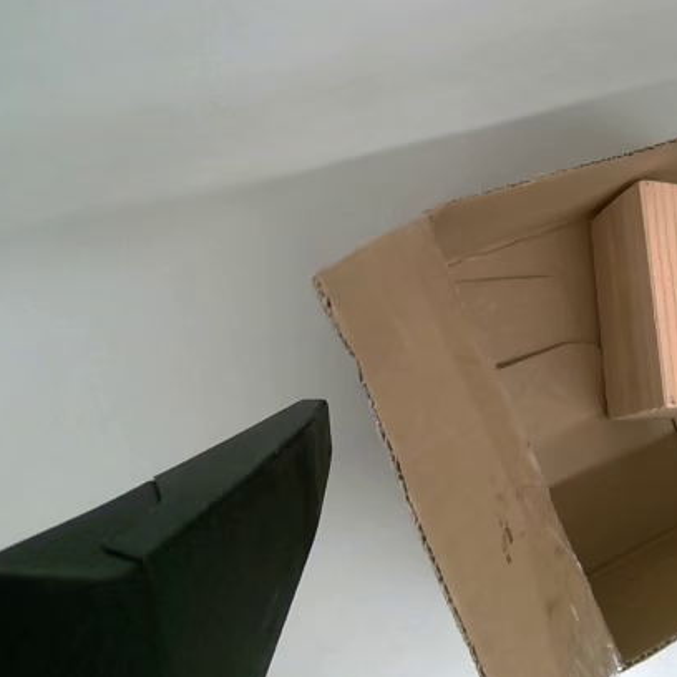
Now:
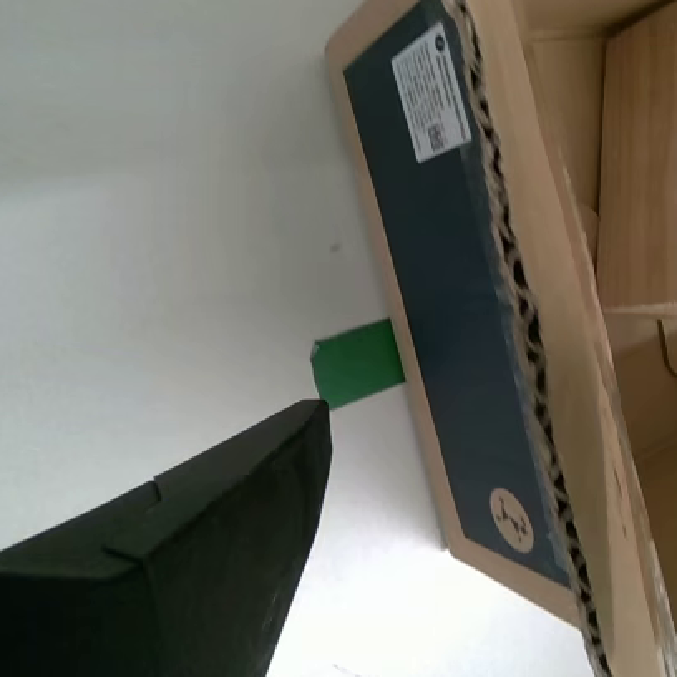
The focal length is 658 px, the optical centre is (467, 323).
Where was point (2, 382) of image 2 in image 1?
hidden
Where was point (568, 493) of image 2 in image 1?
[421, 534]
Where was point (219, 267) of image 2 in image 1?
[336, 429]
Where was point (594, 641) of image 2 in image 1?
[447, 602]
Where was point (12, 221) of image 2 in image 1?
[223, 420]
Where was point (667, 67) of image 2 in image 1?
[622, 240]
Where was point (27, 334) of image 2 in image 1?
hidden
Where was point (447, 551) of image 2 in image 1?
hidden
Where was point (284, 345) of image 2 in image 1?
[380, 473]
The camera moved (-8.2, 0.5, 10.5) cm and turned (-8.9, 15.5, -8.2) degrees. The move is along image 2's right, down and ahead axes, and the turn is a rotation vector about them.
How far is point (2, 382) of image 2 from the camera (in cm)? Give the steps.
Match in image 1: hidden, so can't triangulate
Depth by eye ≈ 18.1 cm
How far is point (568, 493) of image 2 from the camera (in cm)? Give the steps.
Match in image 1: (421, 534)
Lens distortion: small
With the camera's turn undone = (421, 534) rotated by (8.9, -15.5, 8.2) degrees = (216, 413)
Parallax in x = 216 - 568 = -352 px
Pixels from centre = 216 - 467 = -251 px
Depth = (focal length · move right - pixels from centre · move ahead) / parallax = (658 · (-8.2) - (-251) · 10.5) / (-352) = (-5395.6 - (-2635.5)) / (-352) = -2760.1 / (-352) = 7.8 cm
